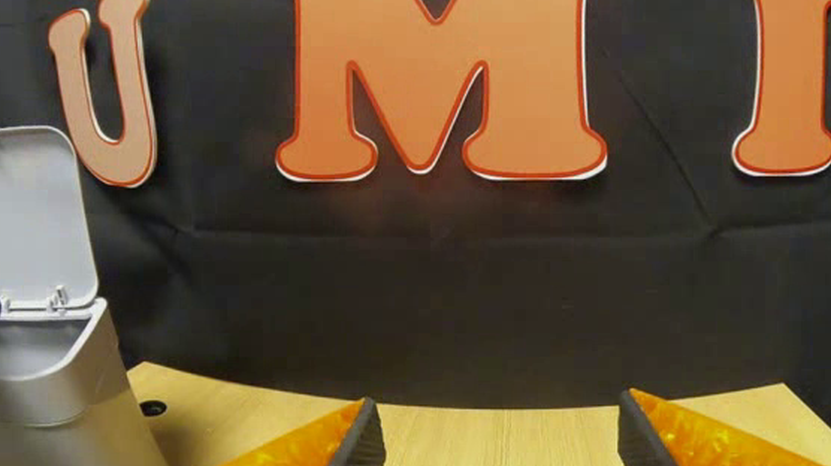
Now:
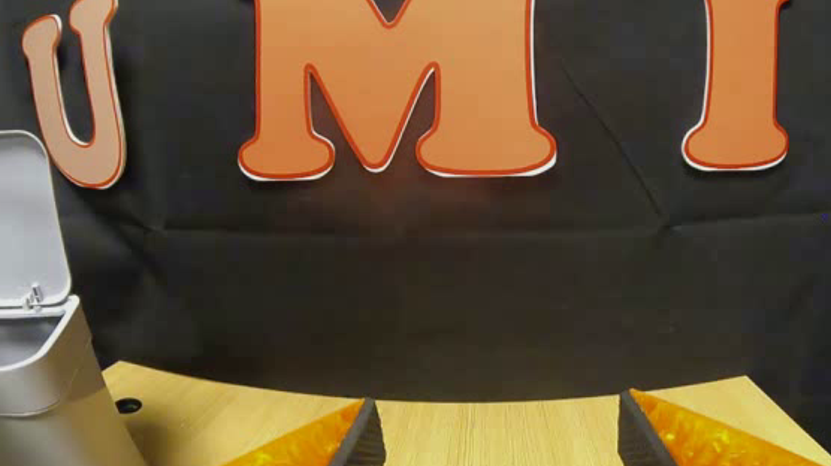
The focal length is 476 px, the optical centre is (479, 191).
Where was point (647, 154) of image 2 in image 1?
[697, 158]
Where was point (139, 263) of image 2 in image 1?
[168, 265]
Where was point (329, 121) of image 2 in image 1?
[372, 120]
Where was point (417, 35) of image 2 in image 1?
[465, 32]
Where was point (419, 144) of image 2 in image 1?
[465, 145]
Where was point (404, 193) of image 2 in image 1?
[449, 195]
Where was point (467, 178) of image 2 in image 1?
[514, 181]
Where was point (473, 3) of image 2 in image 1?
[522, 0]
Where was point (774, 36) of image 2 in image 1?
[822, 40]
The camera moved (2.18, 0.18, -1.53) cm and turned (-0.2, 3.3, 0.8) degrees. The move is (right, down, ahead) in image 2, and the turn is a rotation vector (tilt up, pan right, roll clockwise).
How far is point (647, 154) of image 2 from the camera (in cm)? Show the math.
Same point in image 1: (697, 158)
Lens distortion: too large to triangulate
Depth ~ 52.0 cm
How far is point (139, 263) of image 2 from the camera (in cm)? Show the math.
Same point in image 1: (168, 265)
Lens distortion: too large to triangulate
Depth ~ 56.2 cm
